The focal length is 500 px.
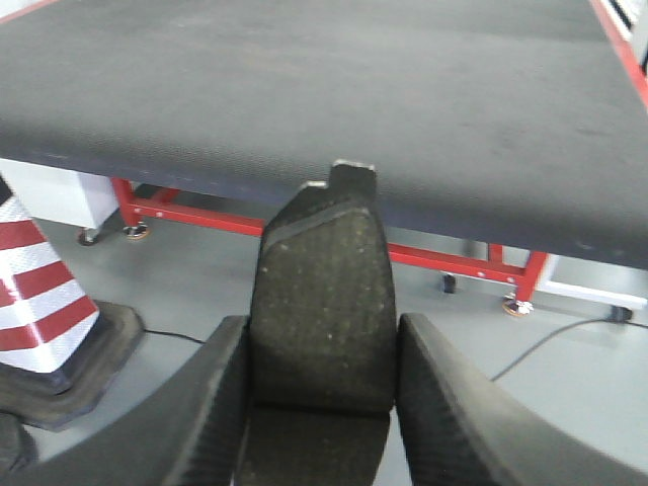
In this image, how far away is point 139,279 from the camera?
1605mm

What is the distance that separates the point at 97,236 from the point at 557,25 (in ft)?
4.99

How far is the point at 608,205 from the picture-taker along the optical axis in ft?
1.89

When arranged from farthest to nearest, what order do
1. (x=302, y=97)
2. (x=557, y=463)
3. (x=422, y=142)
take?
(x=302, y=97) → (x=422, y=142) → (x=557, y=463)

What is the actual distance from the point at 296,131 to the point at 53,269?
2.726ft

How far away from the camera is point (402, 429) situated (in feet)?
0.36

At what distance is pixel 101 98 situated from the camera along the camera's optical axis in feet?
2.48

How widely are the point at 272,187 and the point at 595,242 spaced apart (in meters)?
0.38

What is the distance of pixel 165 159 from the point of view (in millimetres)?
661

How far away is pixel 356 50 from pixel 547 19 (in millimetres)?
459

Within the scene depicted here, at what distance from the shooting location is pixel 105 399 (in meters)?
1.28

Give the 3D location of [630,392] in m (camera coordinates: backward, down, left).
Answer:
(-1.341, 0.445, -0.822)

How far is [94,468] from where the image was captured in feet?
0.20

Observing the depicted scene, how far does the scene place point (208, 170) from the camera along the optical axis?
2.117 feet

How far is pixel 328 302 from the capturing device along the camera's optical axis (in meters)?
0.11

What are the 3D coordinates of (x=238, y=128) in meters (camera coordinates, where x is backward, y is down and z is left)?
(-0.691, -0.137, 0.117)

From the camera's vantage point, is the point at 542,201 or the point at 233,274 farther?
the point at 233,274

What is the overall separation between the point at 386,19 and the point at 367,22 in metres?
0.05

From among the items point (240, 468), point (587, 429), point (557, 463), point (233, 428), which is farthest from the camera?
point (587, 429)

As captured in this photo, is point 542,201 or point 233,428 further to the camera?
point 542,201

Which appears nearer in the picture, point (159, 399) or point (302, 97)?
point (159, 399)

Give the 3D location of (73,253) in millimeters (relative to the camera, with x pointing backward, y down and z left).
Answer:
(-1684, 91, 837)

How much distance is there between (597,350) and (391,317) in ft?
5.13
